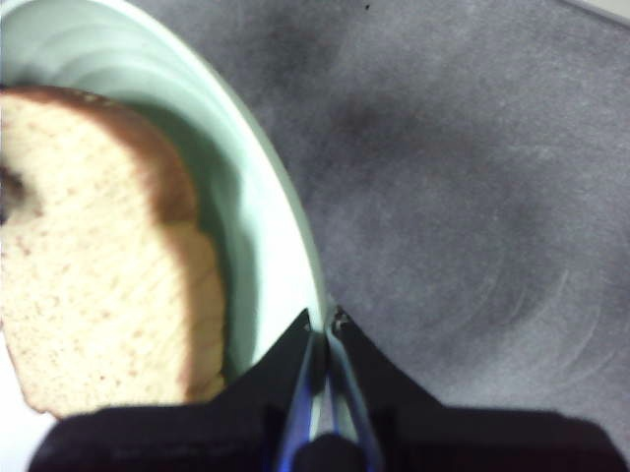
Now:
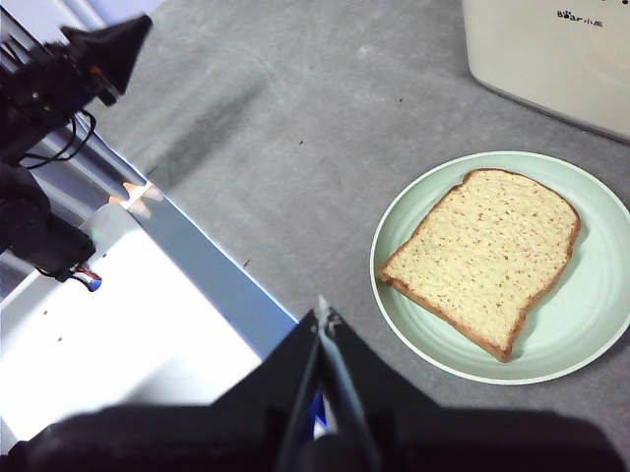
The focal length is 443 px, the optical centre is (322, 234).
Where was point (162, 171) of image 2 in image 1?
hidden
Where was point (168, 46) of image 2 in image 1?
out of view
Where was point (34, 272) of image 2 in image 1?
out of view
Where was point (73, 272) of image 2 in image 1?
out of view
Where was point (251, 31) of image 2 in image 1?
out of view
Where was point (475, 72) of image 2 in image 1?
out of view
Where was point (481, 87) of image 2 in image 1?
out of view
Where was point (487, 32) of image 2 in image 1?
out of view
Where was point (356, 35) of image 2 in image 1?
out of view
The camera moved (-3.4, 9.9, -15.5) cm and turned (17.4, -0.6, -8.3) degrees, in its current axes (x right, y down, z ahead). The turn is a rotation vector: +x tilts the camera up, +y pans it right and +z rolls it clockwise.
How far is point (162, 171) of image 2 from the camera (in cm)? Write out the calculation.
Match in image 1: hidden, so can't triangulate
Depth ≈ 57.1 cm
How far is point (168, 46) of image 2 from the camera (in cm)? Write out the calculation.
Match in image 1: out of view, so can't triangulate
Depth ≈ 71.1 cm
